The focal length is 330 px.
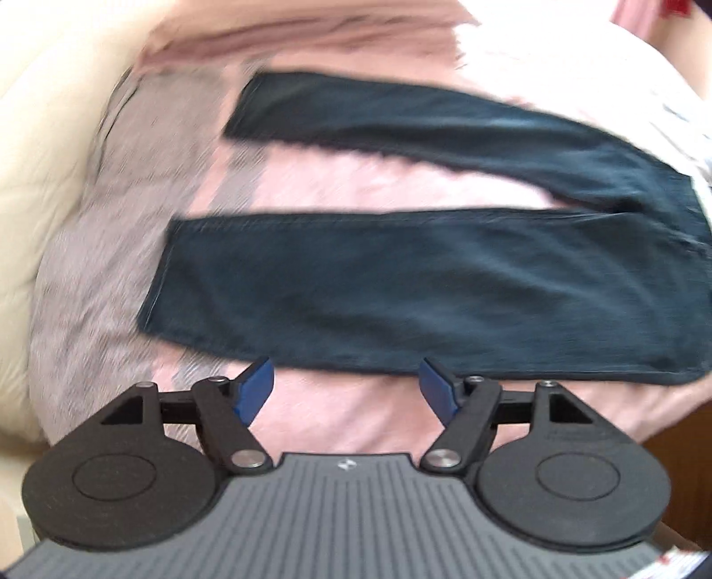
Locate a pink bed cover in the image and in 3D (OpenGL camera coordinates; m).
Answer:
(347,419), at (-0.004, -0.122, -0.306)

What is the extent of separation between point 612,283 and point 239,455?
1.502ft

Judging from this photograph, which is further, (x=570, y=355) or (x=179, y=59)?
(x=179, y=59)

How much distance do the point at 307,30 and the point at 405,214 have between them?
0.510 m

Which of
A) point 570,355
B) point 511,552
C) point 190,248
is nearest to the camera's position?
point 511,552

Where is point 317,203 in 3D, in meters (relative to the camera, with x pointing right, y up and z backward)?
(-0.043, 0.110, -0.405)

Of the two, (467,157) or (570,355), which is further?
(467,157)

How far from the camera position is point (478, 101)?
0.483 metres

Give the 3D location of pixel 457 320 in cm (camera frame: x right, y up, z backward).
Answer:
(10.8, -2.9, -33.3)

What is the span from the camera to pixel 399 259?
0.365 m

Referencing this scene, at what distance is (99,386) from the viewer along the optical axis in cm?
32.1

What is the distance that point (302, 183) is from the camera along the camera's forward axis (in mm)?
424

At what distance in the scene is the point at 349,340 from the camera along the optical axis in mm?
331

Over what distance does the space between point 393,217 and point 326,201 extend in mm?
87

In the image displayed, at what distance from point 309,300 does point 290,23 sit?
60.7 centimetres

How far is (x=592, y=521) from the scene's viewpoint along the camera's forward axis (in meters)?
0.036

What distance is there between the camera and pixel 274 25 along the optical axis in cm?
52.5

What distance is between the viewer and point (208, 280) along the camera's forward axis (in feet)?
1.193
